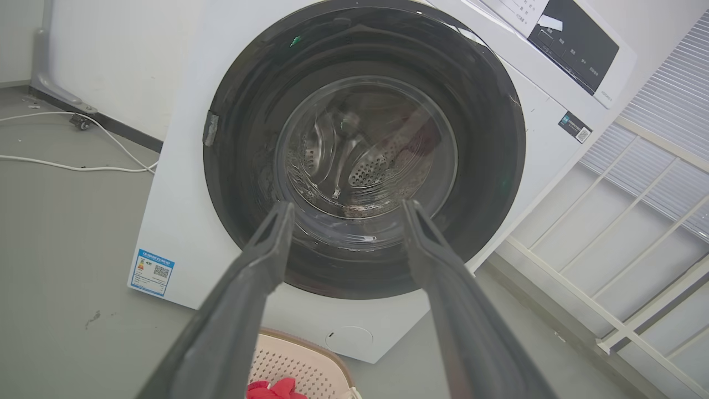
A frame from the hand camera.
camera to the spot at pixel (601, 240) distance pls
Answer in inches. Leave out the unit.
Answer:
61.7
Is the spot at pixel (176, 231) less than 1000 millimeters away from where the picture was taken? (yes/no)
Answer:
yes
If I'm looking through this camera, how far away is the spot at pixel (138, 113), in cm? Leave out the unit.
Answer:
96.9
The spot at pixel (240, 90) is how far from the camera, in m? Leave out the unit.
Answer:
0.363
